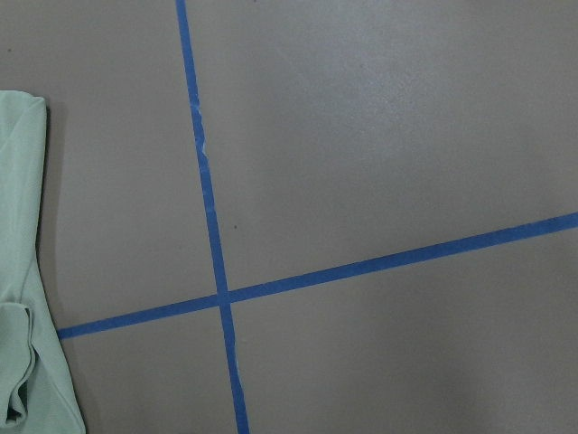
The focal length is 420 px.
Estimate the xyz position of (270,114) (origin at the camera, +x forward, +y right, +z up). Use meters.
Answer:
(0.370, -0.017, 0.090)

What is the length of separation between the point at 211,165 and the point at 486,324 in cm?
25.6

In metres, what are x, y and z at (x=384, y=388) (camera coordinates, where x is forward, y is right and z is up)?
(0.308, 0.069, -0.127)

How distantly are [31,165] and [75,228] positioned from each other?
8.3 cm

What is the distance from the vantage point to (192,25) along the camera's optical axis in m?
0.409

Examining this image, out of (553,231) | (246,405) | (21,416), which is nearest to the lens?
(553,231)

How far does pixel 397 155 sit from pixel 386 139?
0.054ft

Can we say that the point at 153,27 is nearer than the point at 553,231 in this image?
No

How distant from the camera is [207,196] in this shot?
14.67 inches

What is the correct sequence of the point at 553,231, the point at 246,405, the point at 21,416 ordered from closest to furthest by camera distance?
the point at 553,231, the point at 246,405, the point at 21,416

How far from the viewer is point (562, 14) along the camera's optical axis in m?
0.319

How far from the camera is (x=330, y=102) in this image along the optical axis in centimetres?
35.7

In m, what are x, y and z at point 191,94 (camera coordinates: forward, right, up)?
(0.396, -0.094, 0.115)

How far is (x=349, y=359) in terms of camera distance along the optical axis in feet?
1.041

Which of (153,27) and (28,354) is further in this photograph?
(153,27)

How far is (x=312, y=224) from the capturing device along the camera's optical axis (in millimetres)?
343

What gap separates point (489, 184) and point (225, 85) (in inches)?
9.55

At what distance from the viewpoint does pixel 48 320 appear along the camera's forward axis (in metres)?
0.384

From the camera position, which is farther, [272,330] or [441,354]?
[272,330]

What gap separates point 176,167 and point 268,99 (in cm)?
10.5

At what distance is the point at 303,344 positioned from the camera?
328 millimetres

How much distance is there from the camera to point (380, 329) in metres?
0.315

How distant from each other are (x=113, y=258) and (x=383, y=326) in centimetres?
24.9
